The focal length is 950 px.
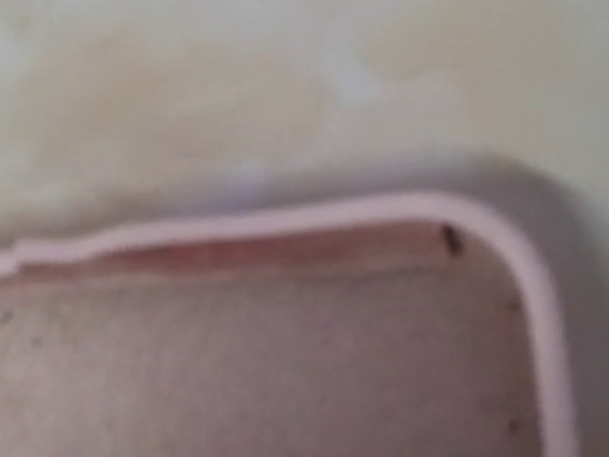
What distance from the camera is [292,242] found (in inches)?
4.53

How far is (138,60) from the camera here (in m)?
0.125

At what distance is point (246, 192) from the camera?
4.65 inches

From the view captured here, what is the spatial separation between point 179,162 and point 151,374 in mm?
27

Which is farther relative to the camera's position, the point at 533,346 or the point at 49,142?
the point at 49,142

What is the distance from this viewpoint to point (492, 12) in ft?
0.366

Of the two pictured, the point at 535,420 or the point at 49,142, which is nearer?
the point at 535,420

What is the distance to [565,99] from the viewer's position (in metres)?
0.108

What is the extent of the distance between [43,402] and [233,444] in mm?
27

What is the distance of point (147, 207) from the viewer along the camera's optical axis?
0.122 m

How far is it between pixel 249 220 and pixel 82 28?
0.123ft

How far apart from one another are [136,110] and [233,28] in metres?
0.017

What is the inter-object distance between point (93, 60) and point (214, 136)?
2.2cm

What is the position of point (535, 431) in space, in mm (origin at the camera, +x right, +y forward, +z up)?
(26, 104, -23)

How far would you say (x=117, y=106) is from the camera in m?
0.125

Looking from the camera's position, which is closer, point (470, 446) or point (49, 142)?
point (470, 446)

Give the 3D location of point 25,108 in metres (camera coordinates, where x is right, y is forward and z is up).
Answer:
(-0.039, 0.129, 0.017)

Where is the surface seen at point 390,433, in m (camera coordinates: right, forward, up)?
(0.010, 0.109, -0.024)

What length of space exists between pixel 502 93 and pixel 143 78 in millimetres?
47

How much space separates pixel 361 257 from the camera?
112 mm

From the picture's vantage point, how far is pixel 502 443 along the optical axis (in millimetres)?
105
